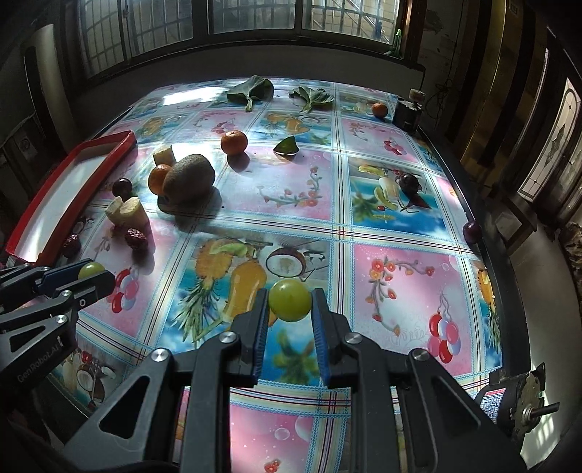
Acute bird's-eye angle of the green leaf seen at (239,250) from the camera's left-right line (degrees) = 2
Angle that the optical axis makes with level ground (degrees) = 52
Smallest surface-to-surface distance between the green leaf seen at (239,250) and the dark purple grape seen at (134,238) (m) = 0.063
